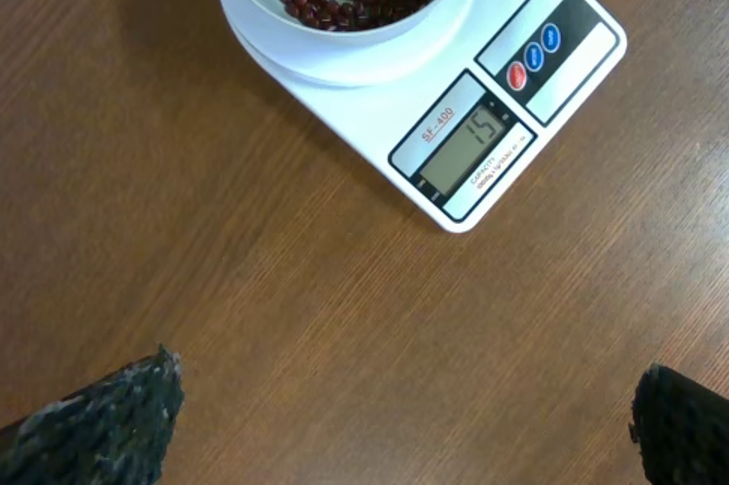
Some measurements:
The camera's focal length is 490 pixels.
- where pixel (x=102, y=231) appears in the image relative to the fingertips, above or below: above
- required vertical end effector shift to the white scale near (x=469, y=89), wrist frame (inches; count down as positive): -0.6
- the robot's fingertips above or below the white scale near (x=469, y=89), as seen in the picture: below
